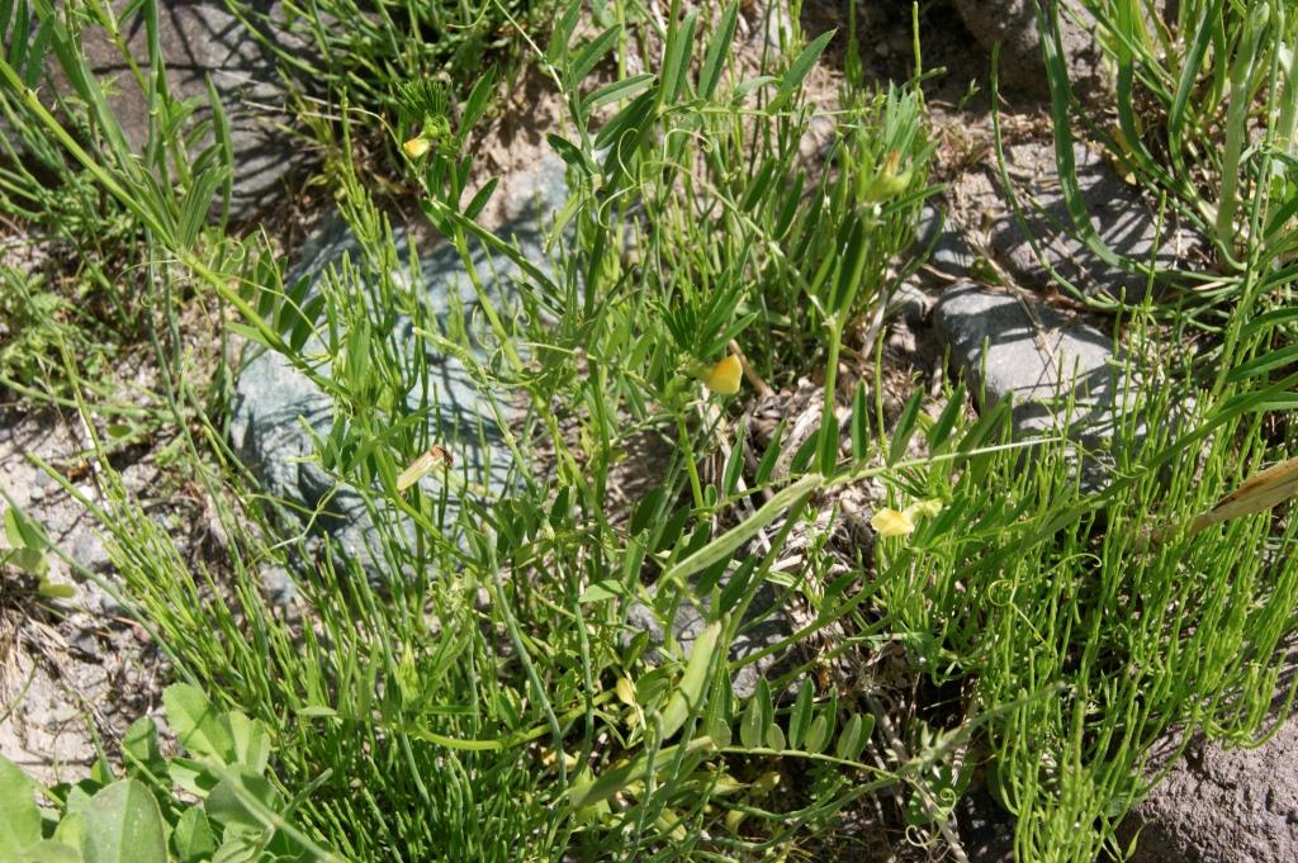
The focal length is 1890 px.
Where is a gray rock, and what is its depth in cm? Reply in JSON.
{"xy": [448, 388], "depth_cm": 62.8}
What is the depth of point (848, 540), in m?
0.569
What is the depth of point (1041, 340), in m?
0.604
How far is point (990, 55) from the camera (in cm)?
68.0
